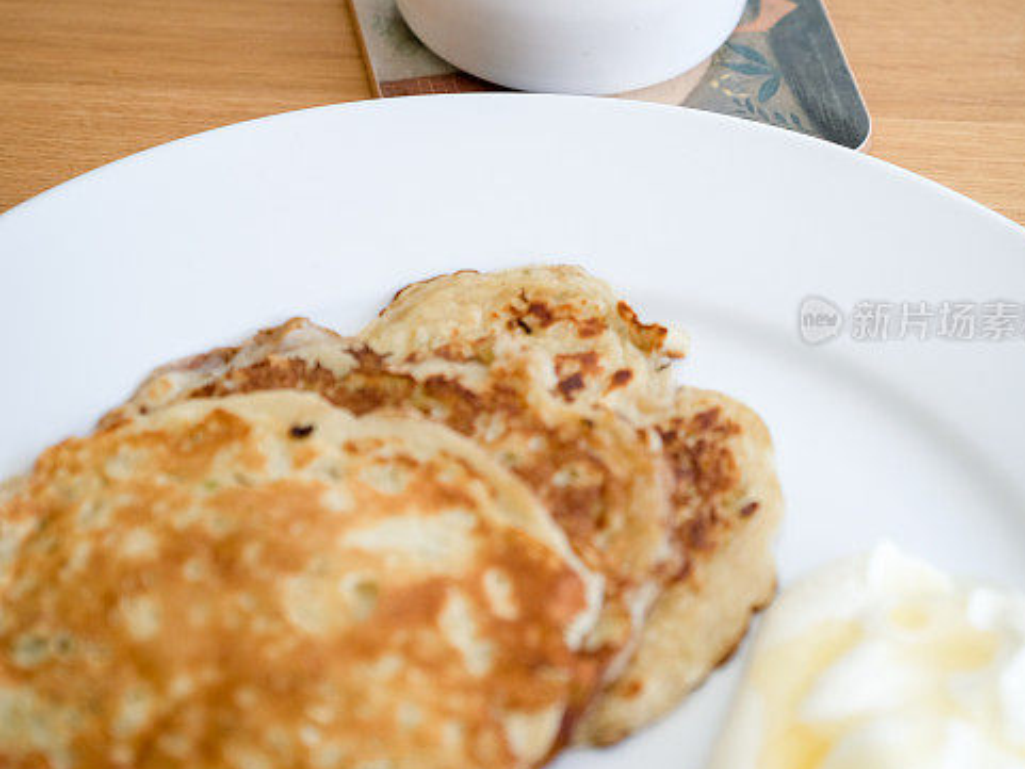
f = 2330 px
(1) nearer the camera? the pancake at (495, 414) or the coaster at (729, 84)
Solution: pancake
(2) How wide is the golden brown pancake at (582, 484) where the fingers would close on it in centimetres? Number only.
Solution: 9.4
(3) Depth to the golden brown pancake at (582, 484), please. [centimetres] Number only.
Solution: 39.0
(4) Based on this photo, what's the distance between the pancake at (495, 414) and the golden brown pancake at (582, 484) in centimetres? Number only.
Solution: 2.1
